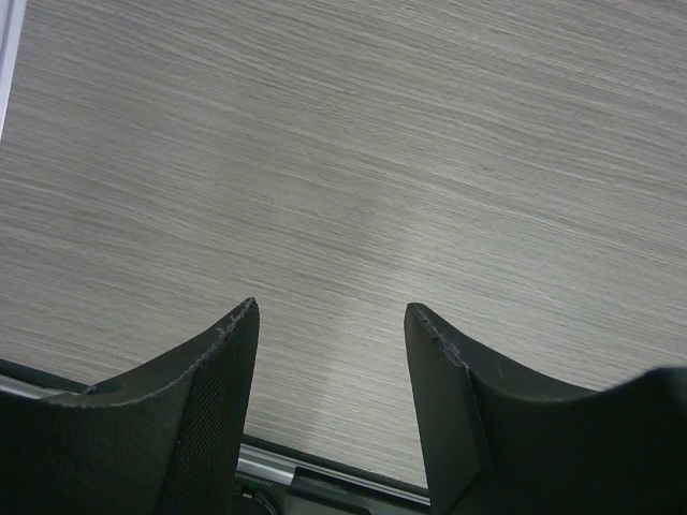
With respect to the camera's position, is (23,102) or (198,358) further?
(23,102)

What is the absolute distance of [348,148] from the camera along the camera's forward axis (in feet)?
0.97

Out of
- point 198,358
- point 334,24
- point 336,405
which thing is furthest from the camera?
point 336,405

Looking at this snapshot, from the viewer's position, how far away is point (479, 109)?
0.950 feet

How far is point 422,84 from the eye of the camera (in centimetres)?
28.8

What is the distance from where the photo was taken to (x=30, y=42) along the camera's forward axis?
11.46 inches

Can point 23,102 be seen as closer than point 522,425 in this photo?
No

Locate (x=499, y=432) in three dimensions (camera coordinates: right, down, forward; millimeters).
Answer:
(24, 27, 66)

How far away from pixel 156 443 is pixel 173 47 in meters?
0.30

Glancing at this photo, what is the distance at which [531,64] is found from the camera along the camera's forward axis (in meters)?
0.28

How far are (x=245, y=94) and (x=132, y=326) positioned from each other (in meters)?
0.19

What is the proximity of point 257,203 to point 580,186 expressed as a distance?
0.23 m

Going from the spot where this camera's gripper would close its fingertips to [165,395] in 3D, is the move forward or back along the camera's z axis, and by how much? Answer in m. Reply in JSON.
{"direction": "back", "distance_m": 0.079}

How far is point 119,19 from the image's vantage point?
0.943ft

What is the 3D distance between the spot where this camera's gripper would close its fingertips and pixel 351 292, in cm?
15.9

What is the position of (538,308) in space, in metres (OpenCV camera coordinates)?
(0.142, 0.035, 0.306)

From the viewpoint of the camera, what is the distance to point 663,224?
0.972 ft

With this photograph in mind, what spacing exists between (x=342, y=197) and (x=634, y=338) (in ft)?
0.78

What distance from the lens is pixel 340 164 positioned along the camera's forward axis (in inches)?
11.67

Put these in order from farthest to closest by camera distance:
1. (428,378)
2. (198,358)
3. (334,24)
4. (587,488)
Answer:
(334,24) → (428,378) → (198,358) → (587,488)

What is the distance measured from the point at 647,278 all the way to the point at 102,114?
1.339 ft

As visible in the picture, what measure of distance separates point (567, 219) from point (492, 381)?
261 millimetres

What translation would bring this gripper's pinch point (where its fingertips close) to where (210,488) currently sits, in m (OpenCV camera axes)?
(-0.026, 0.032, -0.057)

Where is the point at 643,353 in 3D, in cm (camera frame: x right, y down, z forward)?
(22.2, 6.9, 30.9)

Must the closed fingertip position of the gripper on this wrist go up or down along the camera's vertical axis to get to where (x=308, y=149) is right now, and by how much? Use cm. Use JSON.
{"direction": "up", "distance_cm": 9.6}

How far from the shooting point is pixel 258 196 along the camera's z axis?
301 millimetres
